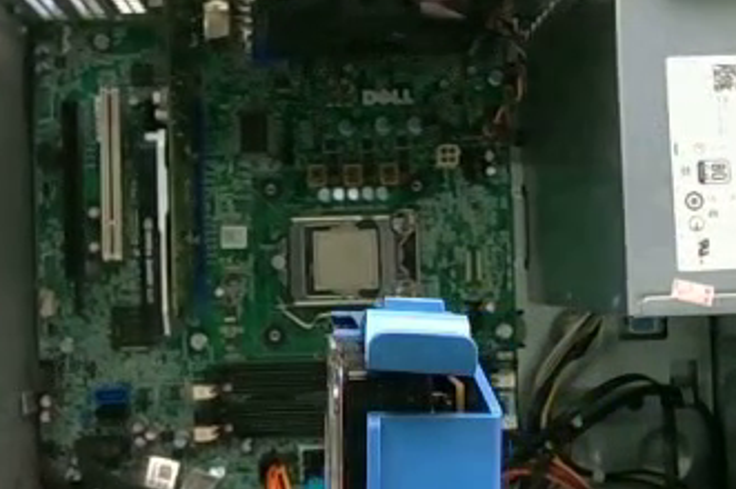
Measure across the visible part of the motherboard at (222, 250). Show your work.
Real span ≈ 24.1 cm
Edge pixels: (39, 255), (512, 243)
Span in the image = √((512 − 39)² + (255 − 243)²) = 473 px
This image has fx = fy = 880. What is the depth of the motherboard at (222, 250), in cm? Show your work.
Depth = focal length × real span ÷ span in the image = 880 × 24.1 ÷ 473 = 44.8 cm
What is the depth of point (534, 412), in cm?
44.2
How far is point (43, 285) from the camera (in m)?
0.443
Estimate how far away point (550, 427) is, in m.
0.439
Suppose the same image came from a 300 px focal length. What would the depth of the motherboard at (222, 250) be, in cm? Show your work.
Depth = focal length × real span ÷ span in the image = 300 × 24.1 ÷ 473 = 15.3 cm
